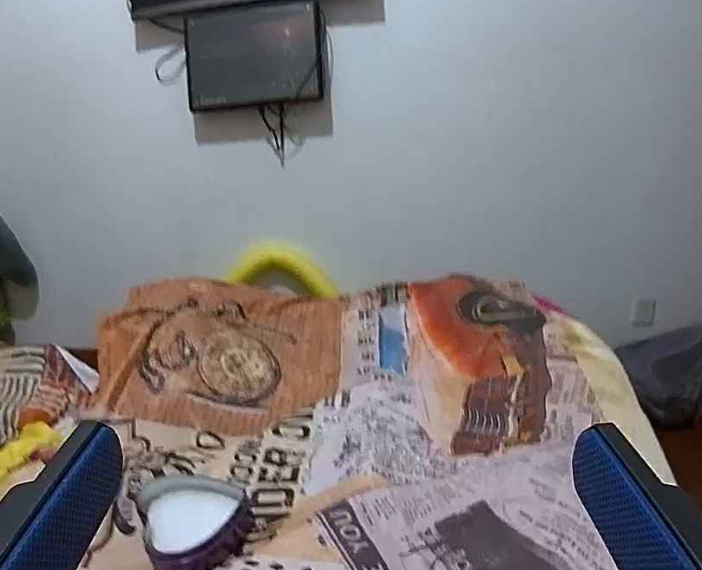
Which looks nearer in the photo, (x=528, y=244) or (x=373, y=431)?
(x=373, y=431)

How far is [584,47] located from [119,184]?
1511 mm

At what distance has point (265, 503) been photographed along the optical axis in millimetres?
450

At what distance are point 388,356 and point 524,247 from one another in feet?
2.959

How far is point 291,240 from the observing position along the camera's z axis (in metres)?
1.619

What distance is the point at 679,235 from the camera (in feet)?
5.077

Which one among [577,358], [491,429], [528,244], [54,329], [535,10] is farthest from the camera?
[54,329]

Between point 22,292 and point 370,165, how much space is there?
52.68 inches

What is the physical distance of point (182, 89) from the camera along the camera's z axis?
1.492m

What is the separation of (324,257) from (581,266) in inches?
32.20

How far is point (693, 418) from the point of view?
138.0cm

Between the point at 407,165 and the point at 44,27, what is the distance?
129.8 cm

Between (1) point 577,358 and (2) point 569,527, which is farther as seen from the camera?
(1) point 577,358

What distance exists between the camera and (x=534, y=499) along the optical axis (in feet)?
1.372

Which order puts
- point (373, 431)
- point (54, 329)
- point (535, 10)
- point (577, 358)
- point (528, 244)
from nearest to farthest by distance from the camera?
point (373, 431), point (577, 358), point (535, 10), point (528, 244), point (54, 329)

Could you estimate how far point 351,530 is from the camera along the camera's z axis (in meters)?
0.377

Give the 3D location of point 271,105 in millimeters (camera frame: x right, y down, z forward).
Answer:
(-227, -513, 1463)

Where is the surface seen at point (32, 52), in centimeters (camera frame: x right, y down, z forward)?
(-107.6, -78.6, 145.9)

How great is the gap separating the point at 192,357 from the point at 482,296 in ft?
1.590

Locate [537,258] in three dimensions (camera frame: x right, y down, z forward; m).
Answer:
(0.580, -0.083, 1.599)

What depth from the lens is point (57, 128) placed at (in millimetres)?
1536

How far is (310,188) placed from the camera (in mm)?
1570

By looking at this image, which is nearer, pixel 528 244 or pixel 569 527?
pixel 569 527
